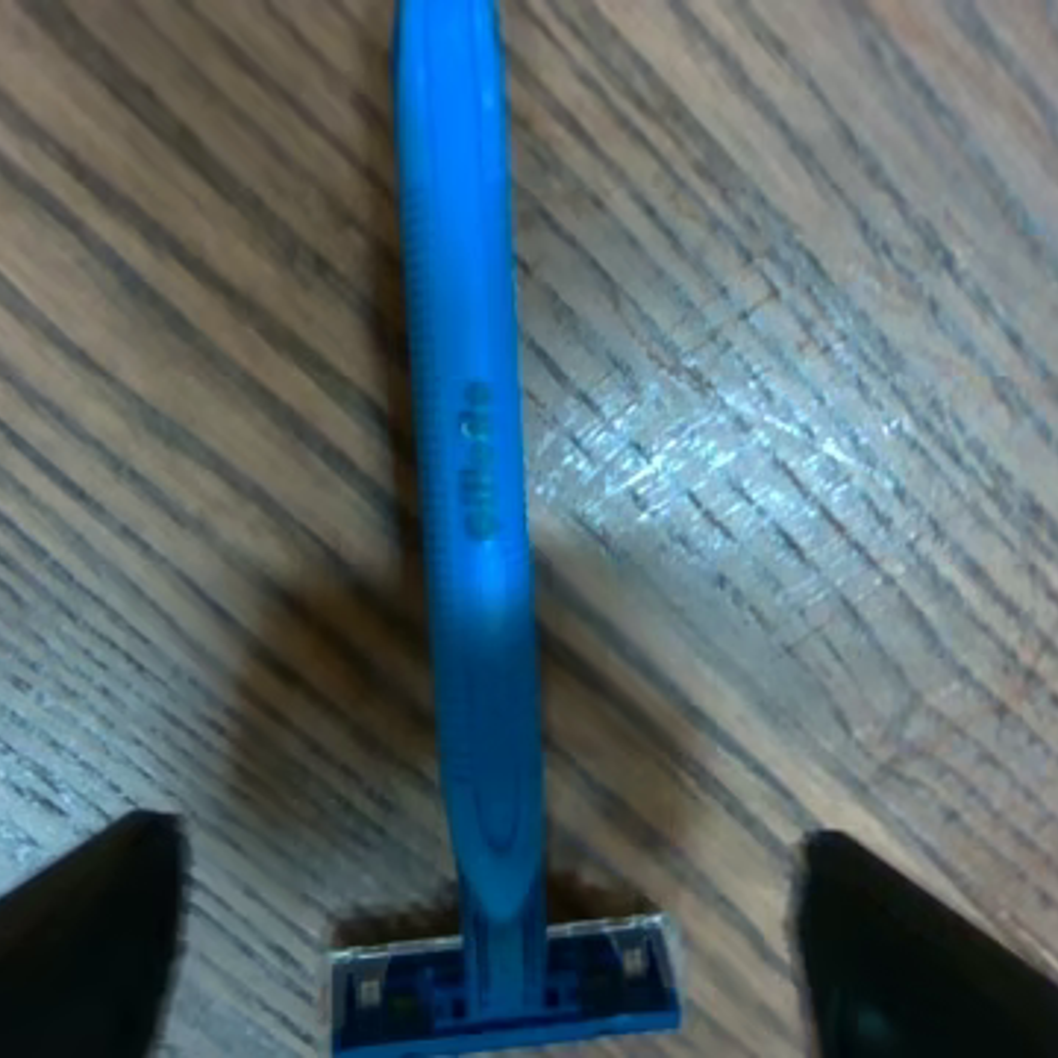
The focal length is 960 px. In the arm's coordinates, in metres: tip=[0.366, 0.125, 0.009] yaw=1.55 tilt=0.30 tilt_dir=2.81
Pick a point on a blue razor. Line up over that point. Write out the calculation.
Blue razor: at (512, 985)
Where the gripper would land: (475, 866)
Gap right in the image ≈ 0.004 m
Gap up in the image ≈ -0.015 m
Image right, in the arm's axes = (cos(yaw), sin(yaw)) = (cos(1.55), sin(1.55)) = (0.021, 1.000)
Image up, in the arm's axes = (-sin(yaw), cos(yaw)) = (-1.000, 0.021)
Move = gap right × image right + gap up × image up = 0.004 × (0.021, 1.000) + (-0.015) × (-1.000, 0.021) = (0.015, 0.004) m
New position = tip + move = (0.366, 0.125) + (0.015, 0.004) = (0.381, 0.129) m
Distance to move = √(0.015² + 0.004²) = 0.016 m
Lined up before moving (within 0.02 m)? 0.016 < 0.02, so yes
